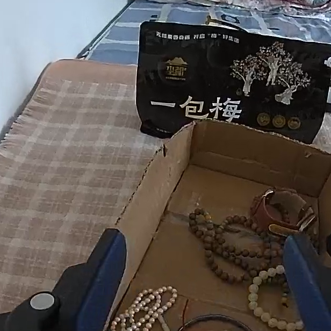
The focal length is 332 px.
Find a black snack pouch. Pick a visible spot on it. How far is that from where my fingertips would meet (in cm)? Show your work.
Where the fingertips would meet: pixel (201, 238), depth ≈ 13.1 cm
Black snack pouch: pixel (233, 87), depth ≈ 39.4 cm
Forward = object depth - fingertip depth = 39.4 - 13.1 = 26.3 cm
Right of the fingertips ≈ 3.8 cm
Down from the fingertips ≈ -11.2 cm
Distance = √(forward² + right² + down²) = √(26.3² + 3.8² + (-11.2)²) = 28.8 cm
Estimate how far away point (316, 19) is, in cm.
111.7
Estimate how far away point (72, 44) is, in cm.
63.8
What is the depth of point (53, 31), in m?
0.538
